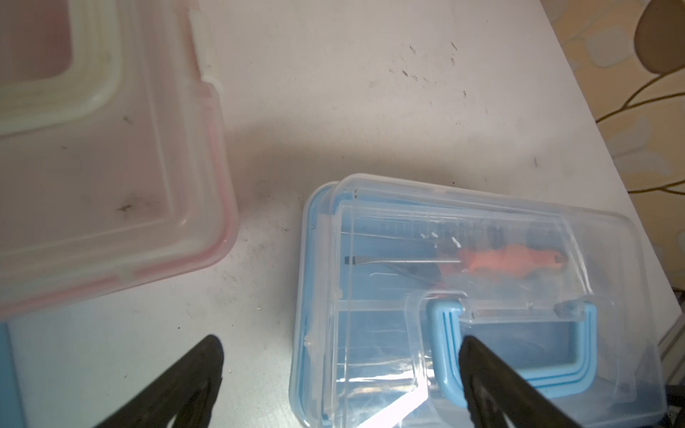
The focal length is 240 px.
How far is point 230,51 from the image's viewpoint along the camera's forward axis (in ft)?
0.81

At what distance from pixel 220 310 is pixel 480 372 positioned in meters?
0.20

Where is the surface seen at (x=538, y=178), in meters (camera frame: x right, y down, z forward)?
(0.281, -0.044, 0.340)

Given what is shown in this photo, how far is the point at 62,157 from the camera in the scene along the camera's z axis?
195mm

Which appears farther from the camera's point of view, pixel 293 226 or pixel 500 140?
pixel 500 140

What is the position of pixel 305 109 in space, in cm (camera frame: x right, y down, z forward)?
(-3.9, -10.4, 26.0)

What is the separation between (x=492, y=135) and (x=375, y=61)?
0.606 ft

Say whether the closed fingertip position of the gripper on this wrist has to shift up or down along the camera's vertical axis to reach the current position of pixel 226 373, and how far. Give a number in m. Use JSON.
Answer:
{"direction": "down", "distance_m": 0.080}

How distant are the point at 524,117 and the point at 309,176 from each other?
333mm

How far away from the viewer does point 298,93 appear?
10.26 inches

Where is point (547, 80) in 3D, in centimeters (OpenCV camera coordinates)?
(32.6, -19.5, 37.9)

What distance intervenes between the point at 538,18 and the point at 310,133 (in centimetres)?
44.9

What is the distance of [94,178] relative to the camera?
0.20m

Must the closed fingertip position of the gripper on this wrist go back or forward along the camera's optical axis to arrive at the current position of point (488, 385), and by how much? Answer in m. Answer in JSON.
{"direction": "back", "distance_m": 0.019}

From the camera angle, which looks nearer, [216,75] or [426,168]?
[216,75]

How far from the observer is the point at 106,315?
0.620 ft

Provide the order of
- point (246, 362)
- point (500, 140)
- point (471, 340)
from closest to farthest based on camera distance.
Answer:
1. point (471, 340)
2. point (246, 362)
3. point (500, 140)

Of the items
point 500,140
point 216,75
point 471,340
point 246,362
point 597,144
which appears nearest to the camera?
point 471,340

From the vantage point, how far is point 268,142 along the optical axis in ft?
0.80

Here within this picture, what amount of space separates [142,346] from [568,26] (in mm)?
737

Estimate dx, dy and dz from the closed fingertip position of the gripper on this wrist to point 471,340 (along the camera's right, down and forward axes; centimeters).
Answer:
(4.8, -0.6, -0.7)

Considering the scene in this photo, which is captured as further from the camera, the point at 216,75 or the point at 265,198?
the point at 265,198

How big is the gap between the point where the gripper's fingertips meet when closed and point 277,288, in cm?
14.5

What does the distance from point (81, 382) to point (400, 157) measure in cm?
33.7

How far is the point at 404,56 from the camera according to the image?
308mm

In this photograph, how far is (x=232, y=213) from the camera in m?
0.16

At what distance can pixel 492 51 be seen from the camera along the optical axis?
1.160 ft
